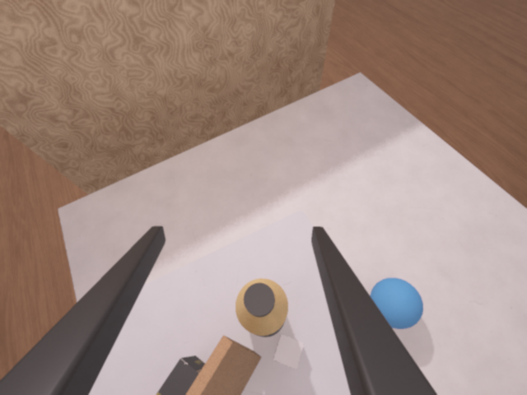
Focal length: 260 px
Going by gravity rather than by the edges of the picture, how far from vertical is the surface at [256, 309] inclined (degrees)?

90

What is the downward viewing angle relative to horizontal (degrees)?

61

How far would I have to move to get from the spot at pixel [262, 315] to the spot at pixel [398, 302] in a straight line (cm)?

20.0

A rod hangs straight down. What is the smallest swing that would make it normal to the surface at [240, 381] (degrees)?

71

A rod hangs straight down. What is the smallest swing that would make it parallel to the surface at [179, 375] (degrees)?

90

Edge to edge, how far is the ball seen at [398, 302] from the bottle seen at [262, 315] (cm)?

12.0

